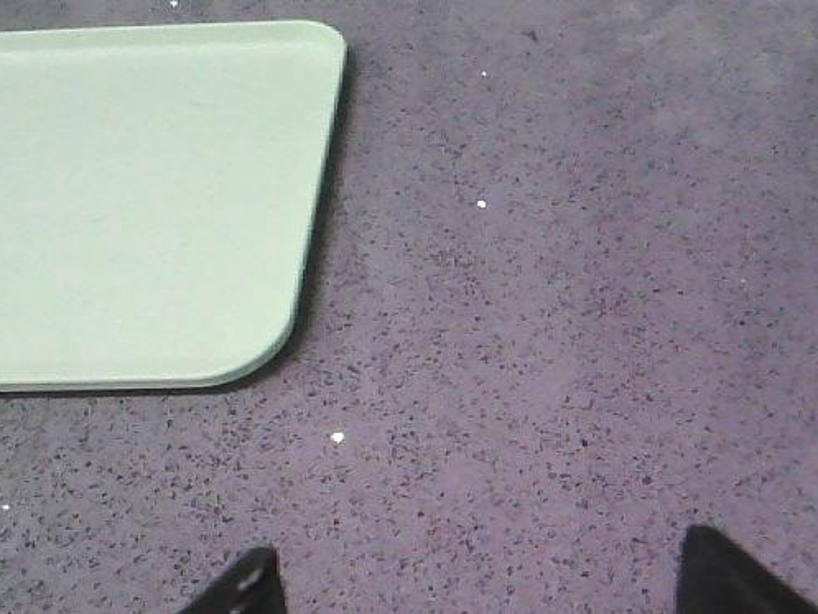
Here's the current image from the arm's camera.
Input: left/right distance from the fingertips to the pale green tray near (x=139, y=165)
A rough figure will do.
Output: left: 7 inches
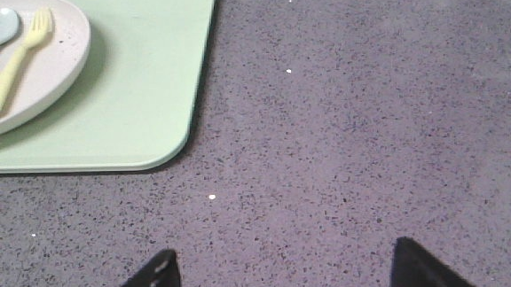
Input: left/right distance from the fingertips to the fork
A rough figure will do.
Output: left: 10 inches
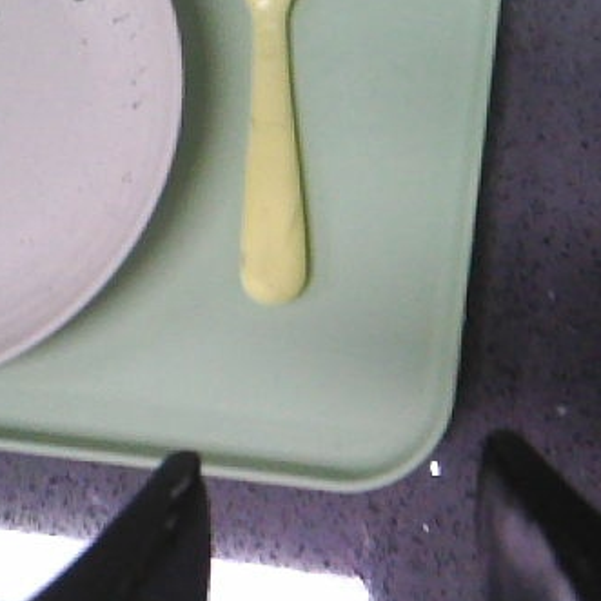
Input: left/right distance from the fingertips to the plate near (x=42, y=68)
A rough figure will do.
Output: left: 4 inches
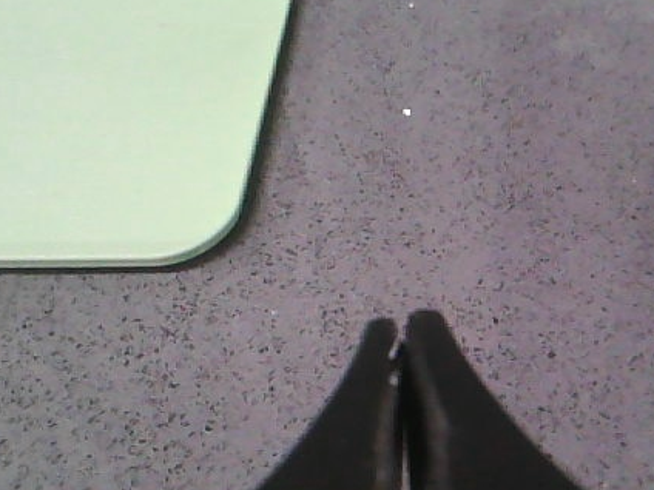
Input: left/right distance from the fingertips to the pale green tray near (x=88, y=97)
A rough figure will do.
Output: left: 7 inches
